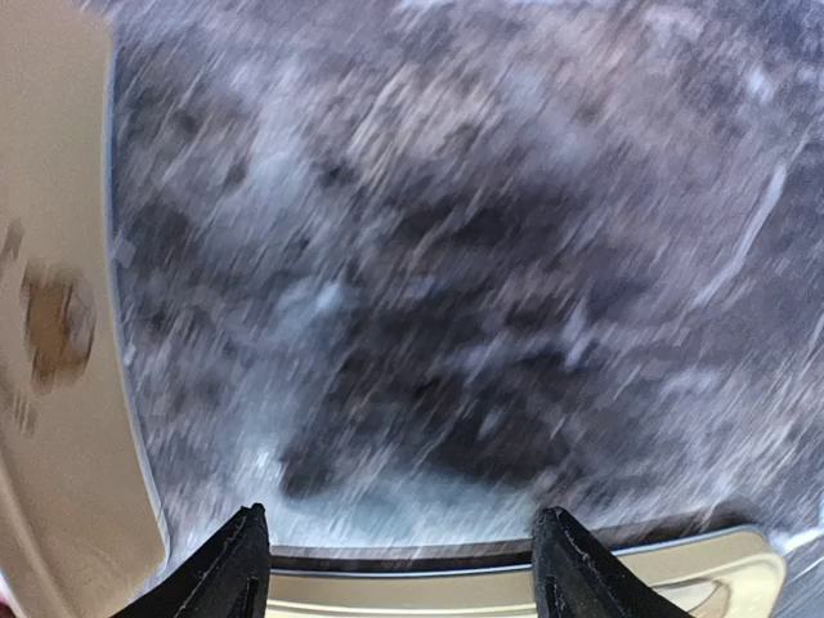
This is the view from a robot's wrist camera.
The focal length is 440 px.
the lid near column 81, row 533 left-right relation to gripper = left
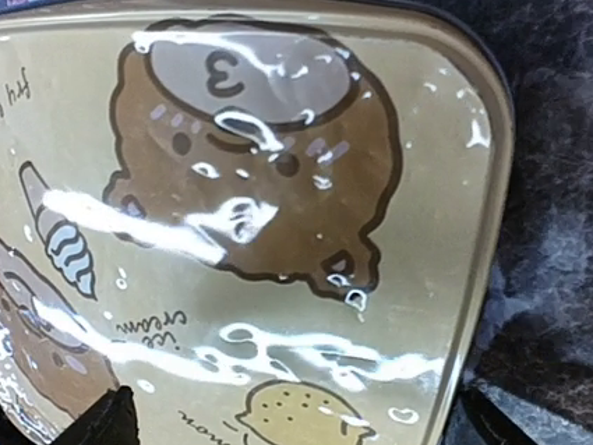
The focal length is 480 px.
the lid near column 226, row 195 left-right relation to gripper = left
